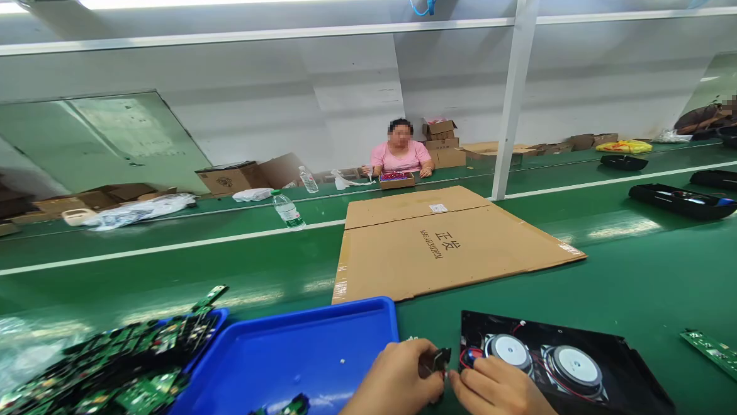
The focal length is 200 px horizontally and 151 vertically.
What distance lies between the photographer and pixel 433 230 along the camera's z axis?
65.1cm

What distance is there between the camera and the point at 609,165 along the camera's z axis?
3.220ft

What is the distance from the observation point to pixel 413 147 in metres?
1.52

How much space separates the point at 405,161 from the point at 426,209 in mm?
868

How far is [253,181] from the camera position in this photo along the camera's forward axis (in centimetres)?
362.7

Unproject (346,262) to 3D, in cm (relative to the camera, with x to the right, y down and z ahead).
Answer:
(-5.8, 20.9, 60.1)

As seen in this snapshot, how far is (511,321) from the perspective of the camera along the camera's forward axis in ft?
0.95

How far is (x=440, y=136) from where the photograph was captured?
274.4 cm

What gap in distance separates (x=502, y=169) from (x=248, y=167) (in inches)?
142.18

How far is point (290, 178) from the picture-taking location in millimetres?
3443

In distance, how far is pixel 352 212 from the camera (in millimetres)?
922

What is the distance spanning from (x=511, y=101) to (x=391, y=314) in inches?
34.46

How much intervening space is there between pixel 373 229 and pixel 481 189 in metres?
0.62

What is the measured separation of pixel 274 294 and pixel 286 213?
93.0 centimetres

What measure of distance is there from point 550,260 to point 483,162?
111.5cm

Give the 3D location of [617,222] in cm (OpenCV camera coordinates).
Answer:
(84.7, 7.1, 53.0)

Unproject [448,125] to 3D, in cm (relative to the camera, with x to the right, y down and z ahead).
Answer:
(115.2, -158.4, 263.4)

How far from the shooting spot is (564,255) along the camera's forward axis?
1.387 ft
